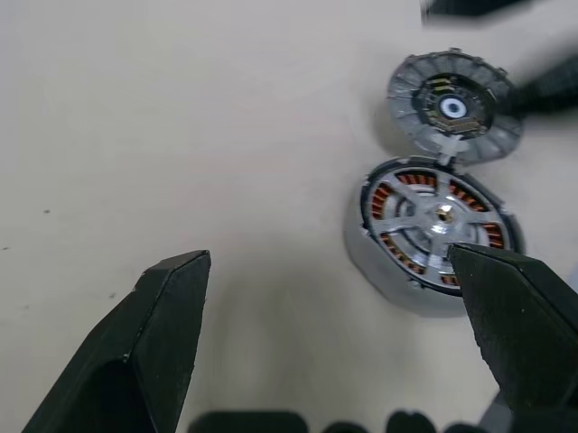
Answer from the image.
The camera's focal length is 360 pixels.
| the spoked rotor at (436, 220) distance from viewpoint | 18.2 centimetres. |
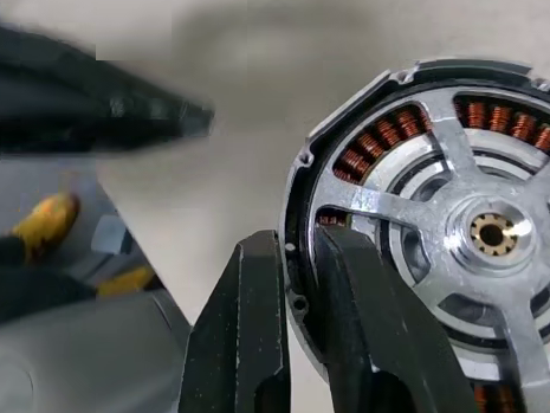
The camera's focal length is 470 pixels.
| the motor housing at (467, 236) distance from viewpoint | 9.2 centimetres. |
